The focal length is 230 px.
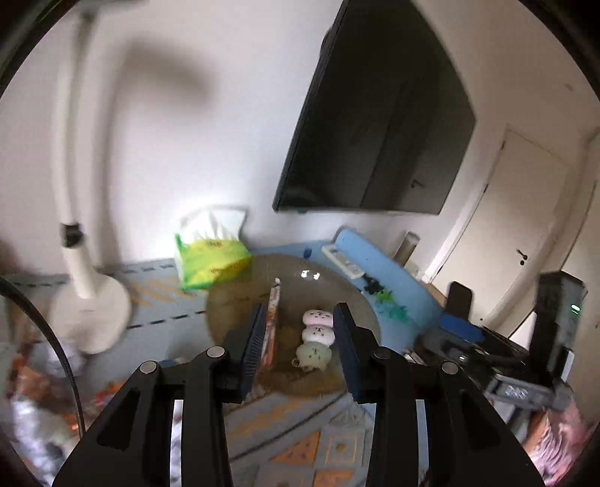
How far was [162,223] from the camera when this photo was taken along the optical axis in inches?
14.17

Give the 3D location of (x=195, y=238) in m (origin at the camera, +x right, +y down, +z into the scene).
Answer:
(-0.179, -0.021, 0.378)

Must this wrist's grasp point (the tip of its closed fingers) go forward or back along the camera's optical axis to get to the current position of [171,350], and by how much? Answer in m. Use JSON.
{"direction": "forward", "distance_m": 0.136}

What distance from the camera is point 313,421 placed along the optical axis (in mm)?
245

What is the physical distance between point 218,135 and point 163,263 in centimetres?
25.9

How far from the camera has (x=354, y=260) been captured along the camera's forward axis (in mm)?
621

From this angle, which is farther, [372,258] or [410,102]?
[372,258]

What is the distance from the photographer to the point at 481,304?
1897mm

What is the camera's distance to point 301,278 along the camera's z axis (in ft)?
1.37

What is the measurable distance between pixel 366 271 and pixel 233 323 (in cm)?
39.8

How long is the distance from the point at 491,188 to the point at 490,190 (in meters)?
0.03

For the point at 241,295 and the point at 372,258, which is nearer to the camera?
the point at 241,295

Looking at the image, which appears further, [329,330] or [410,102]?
[410,102]

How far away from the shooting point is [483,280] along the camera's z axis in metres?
1.88

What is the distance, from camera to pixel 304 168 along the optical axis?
0.35 meters

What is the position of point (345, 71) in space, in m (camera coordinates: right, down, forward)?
(0.077, -0.282, 0.279)

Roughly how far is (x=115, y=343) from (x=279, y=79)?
0.49 meters

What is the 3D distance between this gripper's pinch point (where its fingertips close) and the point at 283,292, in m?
0.28

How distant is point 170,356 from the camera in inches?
10.21

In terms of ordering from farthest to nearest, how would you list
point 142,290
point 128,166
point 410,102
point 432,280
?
point 432,280, point 410,102, point 142,290, point 128,166

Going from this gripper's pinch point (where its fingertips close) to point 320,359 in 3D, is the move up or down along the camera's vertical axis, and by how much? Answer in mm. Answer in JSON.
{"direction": "down", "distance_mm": 124}

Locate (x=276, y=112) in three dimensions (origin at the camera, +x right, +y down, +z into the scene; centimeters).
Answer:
(-3.7, -24.6, 35.9)

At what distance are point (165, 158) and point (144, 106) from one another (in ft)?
0.31

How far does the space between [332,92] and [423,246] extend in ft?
5.11

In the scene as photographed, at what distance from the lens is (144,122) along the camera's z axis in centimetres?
24.2

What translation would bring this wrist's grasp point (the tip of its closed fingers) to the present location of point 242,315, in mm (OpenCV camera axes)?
(-86, 68, 210)

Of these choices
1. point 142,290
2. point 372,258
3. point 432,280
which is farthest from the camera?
point 432,280
